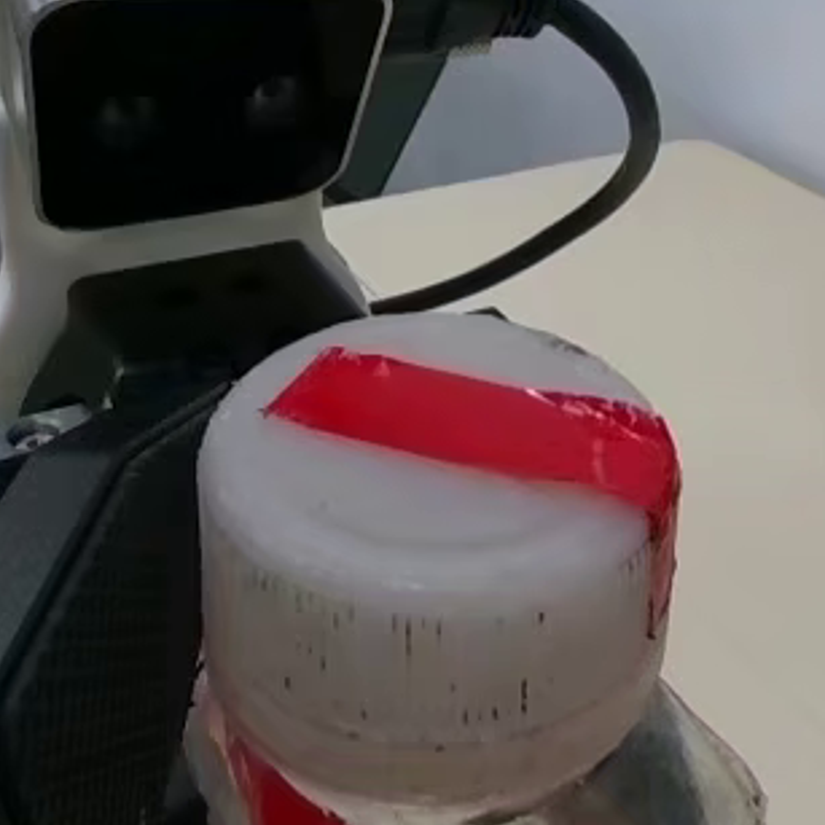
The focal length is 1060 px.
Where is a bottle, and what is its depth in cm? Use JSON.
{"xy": [447, 761], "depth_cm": 7.7}
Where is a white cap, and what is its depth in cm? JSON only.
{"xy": [431, 635], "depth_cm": 7.4}
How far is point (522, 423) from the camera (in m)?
0.086
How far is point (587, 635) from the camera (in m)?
0.077
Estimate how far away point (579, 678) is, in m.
0.078
